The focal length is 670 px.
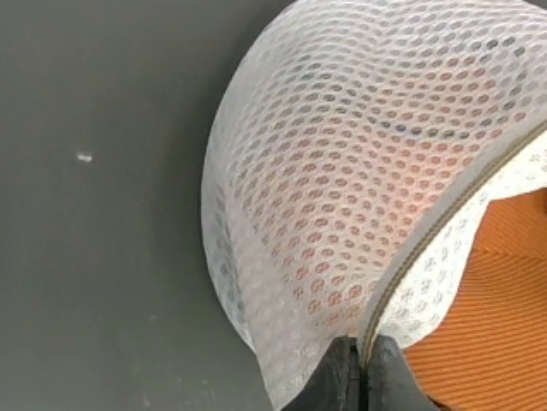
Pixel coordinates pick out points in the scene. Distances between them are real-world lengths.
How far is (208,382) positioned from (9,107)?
103mm

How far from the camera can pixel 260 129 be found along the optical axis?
18.8 centimetres

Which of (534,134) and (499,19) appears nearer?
(534,134)

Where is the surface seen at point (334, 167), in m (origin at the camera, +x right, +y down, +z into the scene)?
(0.015, -0.009, 0.165)

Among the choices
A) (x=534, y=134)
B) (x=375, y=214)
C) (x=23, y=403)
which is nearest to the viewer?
(x=534, y=134)

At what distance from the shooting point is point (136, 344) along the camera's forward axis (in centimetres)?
21.3

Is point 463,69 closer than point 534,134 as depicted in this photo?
No

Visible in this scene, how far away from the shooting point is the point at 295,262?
157 millimetres

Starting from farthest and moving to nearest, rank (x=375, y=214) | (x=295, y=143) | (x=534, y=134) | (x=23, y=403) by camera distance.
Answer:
(x=23, y=403) → (x=295, y=143) → (x=375, y=214) → (x=534, y=134)

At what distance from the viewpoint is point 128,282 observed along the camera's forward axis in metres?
0.21

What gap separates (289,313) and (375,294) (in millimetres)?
33

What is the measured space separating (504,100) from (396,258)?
0.174ft

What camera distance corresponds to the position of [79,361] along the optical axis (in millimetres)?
204

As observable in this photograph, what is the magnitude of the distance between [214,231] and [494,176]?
0.10 metres

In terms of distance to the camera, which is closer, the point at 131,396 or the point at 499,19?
the point at 499,19

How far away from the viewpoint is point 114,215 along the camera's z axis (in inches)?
8.20

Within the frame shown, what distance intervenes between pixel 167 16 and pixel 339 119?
0.07 m

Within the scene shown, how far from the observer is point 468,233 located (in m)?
0.13

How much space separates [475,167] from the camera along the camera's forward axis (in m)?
0.13

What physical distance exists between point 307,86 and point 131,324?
9.0cm

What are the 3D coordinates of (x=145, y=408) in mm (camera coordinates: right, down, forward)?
(-40, 64, 214)

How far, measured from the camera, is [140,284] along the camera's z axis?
0.21m

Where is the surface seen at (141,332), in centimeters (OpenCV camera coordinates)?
(-4.1, 4.0, 21.3)
